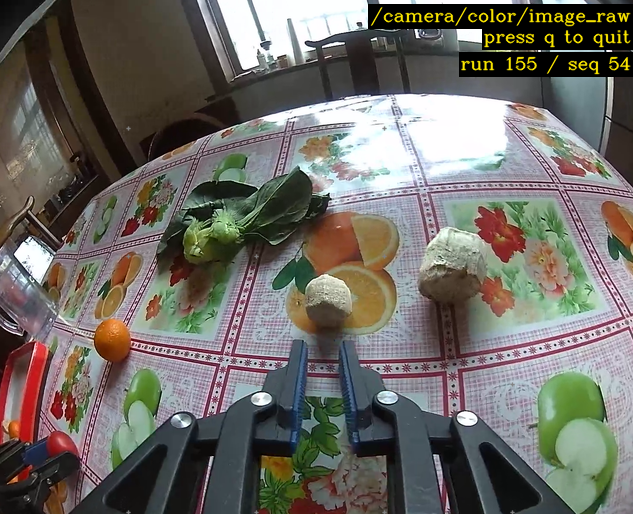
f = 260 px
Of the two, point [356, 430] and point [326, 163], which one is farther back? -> The more distant is point [326, 163].
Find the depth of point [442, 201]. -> About 16.7 cm from the camera.
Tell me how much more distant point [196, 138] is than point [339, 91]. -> By about 30.1 cm.
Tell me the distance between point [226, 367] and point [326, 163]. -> Looks like 18.7 cm.
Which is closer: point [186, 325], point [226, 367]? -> The nearer one is point [226, 367].
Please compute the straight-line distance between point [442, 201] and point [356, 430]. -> About 15.7 cm, straight-line.
